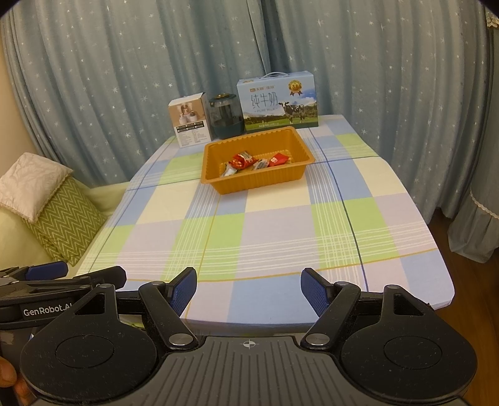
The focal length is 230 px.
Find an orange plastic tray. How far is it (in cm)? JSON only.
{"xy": [264, 144], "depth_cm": 67.5}
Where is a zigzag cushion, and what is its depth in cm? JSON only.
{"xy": [70, 220], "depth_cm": 97.6}
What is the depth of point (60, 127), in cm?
99.8
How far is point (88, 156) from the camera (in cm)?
117.6
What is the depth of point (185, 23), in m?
0.710
